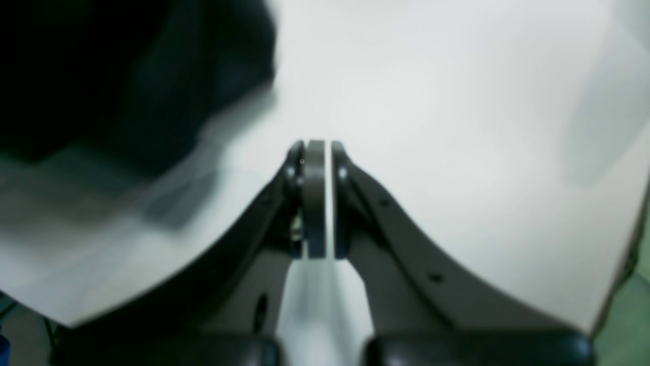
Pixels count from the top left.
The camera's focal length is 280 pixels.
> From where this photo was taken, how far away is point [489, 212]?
7.9 inches.
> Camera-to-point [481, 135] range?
7.5 inches.
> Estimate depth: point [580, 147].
8.9 inches.
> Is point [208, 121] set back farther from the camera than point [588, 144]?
No.
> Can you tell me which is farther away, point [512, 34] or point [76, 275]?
Point [512, 34].
